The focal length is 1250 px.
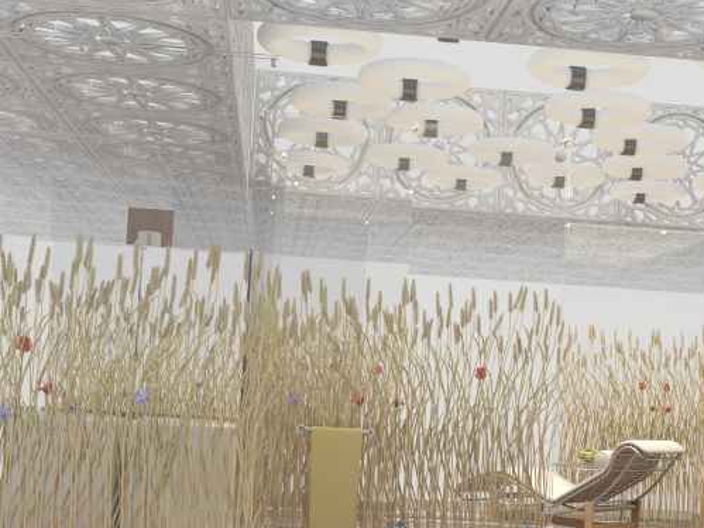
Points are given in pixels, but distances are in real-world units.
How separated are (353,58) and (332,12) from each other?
5.41ft

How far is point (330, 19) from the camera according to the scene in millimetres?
5889

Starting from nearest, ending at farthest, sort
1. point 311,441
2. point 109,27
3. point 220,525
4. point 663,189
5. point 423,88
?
point 220,525 → point 109,27 → point 311,441 → point 423,88 → point 663,189

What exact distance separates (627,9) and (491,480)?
2.85 metres

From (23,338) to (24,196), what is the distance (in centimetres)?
64

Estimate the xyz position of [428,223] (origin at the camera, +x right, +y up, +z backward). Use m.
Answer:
(0.43, 0.23, -7.12)

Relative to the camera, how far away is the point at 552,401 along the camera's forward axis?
23.2ft

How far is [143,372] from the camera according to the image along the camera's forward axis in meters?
5.71

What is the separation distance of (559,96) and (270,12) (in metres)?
3.05

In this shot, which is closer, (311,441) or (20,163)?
(20,163)

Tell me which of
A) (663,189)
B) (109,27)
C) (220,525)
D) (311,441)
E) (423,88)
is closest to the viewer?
(220,525)

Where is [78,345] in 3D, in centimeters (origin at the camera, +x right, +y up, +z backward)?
(-123, -37, -570)

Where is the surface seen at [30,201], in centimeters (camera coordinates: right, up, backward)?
(-145, 28, -574)

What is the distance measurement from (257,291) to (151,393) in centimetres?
67

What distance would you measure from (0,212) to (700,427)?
501 cm

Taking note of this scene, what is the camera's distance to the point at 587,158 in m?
12.4

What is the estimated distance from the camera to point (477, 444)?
704 centimetres

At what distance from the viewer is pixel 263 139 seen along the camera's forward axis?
19.2ft

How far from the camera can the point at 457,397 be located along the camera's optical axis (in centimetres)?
705

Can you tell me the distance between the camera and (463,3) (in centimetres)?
551

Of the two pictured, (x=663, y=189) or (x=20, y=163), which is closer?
(x=20, y=163)

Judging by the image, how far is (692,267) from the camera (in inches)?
435

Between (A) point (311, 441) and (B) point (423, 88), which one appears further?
(B) point (423, 88)
